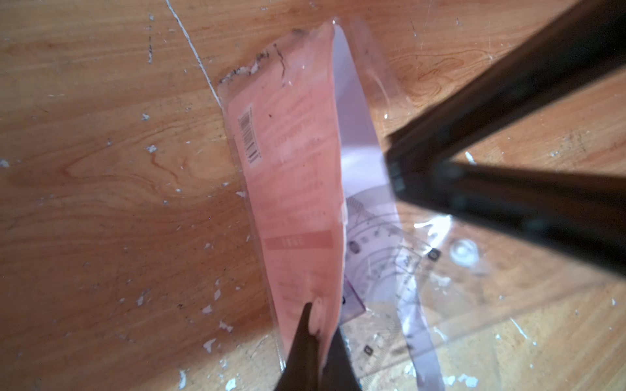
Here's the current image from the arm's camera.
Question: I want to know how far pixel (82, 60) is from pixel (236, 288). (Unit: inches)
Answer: 5.9

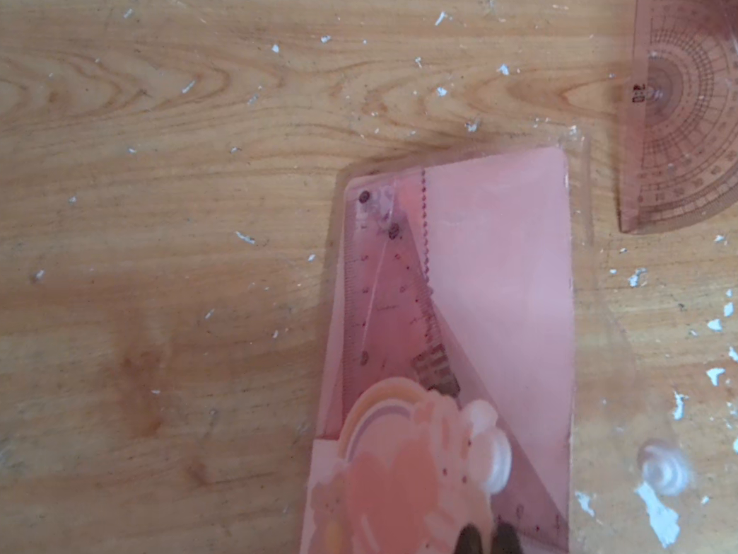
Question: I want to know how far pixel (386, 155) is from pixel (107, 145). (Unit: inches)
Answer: 3.7

